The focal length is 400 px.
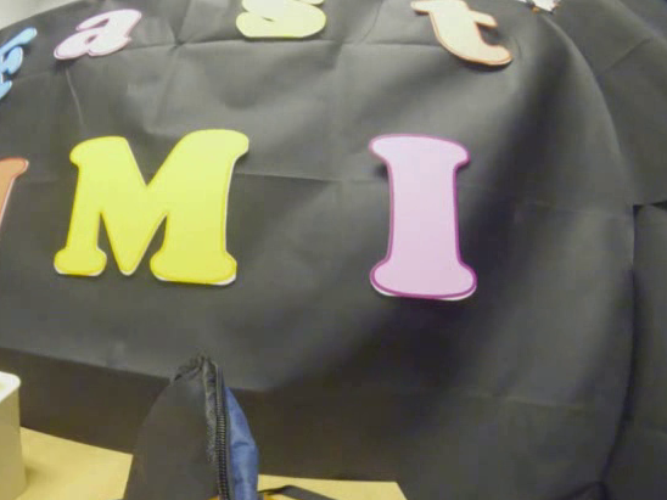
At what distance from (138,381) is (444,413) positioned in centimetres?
50.2

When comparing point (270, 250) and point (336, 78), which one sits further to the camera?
point (336, 78)

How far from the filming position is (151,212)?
0.63 meters

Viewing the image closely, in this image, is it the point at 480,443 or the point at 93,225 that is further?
the point at 93,225

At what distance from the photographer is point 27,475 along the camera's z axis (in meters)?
0.38

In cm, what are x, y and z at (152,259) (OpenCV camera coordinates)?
(-29.1, 0.8, 61.0)

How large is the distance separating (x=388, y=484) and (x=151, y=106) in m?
0.90

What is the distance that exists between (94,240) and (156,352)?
261 mm

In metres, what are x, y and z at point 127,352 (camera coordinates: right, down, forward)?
(-0.331, 0.177, 0.564)

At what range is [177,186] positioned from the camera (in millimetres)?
640

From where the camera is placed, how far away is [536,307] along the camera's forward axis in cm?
58.9

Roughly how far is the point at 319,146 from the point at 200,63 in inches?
13.55

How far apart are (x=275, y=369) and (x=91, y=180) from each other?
520mm

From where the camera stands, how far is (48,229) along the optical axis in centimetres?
62.6

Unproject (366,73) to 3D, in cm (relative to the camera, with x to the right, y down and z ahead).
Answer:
(8.5, -39.2, 71.0)

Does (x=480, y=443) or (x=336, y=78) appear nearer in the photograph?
(x=480, y=443)

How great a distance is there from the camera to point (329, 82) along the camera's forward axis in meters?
0.70

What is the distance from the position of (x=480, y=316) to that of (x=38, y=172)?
87.7cm

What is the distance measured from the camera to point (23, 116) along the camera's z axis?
0.70 meters

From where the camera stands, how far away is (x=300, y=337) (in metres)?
0.58

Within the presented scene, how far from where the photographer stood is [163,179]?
644 mm
